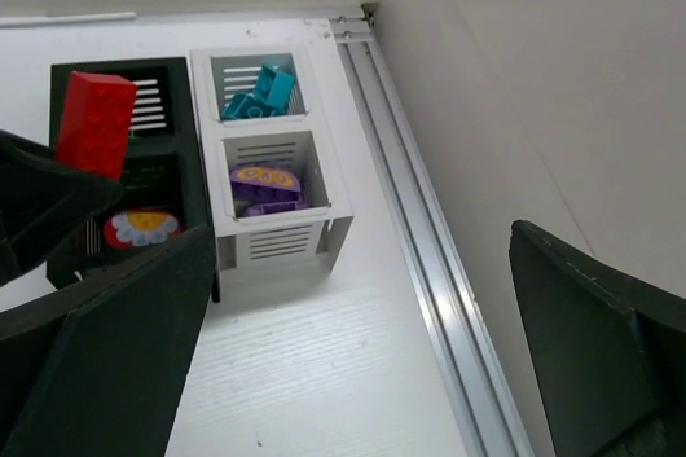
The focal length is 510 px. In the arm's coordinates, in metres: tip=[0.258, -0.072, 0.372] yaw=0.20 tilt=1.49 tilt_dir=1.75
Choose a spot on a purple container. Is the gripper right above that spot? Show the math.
Purple container: at (271, 188)
Going straight down, the gripper lands at: (292, 428)
Gap right in the image ≈ -0.040 m
Gap up in the image ≈ 0.179 m
Image right, in the arm's axes = (cos(yaw), sin(yaw)) = (cos(0.20), sin(0.20)) = (0.980, 0.199)
Image up, in the arm's axes = (-sin(yaw), cos(yaw)) = (-0.199, 0.980)
Move = gap right * image right + gap up * image up = -0.040 * (0.980, 0.199) + 0.179 * (-0.199, 0.980) = (-0.075, 0.167) m
Target = tip + move = (0.258, -0.072) + (-0.075, 0.167) = (0.183, 0.095) m
Distance to move = sqrt((-0.075)^2 + 0.167^2) = 0.183 m
Lined up (within 0.02 m)? 0.183 >= 0.02, so no
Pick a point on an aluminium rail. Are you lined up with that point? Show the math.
Aluminium rail: at (416, 231)
Going straight down, the gripper lands at: (292, 428)
Gap right in the image ≈ 0.120 m
Gap up in the image ≈ 0.206 m
Image right, in the arm's axes = (cos(yaw), sin(yaw)) = (cos(0.20), sin(0.20)) = (0.980, 0.199)
Image up, in the arm's axes = (-sin(yaw), cos(yaw)) = (-0.199, 0.980)
Move = gap right * image right + gap up * image up = 0.120 * (0.980, 0.199) + 0.206 * (-0.199, 0.980) = (0.077, 0.226) m
Target = tip + move = (0.258, -0.072) + (0.077, 0.226) = (0.335, 0.154) m
Distance to move = sqrt(0.077^2 + 0.226^2) = 0.239 m
Lined up (within 0.02 m)? 0.239 >= 0.02, so no
